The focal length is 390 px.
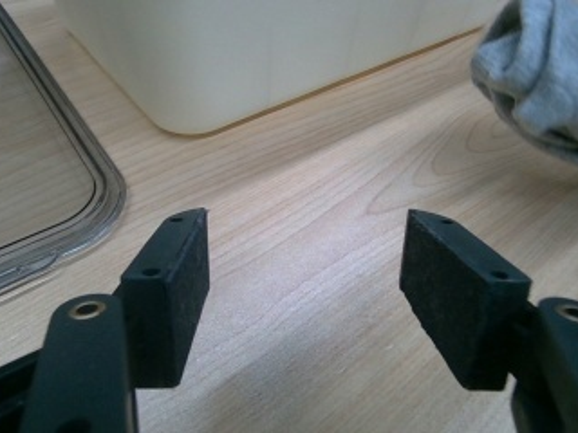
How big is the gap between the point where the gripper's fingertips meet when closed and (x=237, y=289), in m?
0.04

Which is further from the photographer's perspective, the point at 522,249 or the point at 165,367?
the point at 522,249

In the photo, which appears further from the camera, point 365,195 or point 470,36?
point 470,36

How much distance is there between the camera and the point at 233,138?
20.1 cm

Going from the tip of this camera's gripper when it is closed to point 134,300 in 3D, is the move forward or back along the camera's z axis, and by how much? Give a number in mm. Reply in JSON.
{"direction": "back", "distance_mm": 41}

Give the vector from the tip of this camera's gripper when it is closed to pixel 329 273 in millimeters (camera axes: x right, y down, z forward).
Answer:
(11, 14, 35)

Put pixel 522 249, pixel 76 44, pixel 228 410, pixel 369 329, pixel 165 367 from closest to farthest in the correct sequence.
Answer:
pixel 165 367
pixel 228 410
pixel 369 329
pixel 522 249
pixel 76 44

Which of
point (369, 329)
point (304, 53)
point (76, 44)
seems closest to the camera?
point (369, 329)

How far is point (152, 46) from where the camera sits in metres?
0.16

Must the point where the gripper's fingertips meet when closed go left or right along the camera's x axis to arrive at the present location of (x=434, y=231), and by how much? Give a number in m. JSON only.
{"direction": "right", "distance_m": 0.027}

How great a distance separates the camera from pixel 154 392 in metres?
0.12

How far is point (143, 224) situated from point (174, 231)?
76mm

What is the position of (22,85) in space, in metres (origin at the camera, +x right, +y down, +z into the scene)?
(-0.155, -0.076, 0.218)

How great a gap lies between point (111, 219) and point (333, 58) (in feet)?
0.48

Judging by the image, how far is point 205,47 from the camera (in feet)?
0.53

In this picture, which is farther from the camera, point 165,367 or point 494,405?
point 494,405

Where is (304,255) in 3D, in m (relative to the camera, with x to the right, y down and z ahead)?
(0.006, 0.015, 0.154)

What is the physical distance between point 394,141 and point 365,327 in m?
0.11

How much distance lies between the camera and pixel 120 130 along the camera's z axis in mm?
198

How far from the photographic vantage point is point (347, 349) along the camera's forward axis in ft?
0.42

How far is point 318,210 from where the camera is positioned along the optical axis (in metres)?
0.17

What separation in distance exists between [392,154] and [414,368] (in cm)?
10.9

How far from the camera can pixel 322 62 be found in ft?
0.70

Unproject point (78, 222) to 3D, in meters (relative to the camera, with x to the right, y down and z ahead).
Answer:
(-0.083, 0.002, 0.150)

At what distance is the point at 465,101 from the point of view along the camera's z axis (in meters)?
0.24

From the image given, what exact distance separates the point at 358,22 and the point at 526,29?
0.297 feet

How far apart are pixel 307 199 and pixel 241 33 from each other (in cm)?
7.8
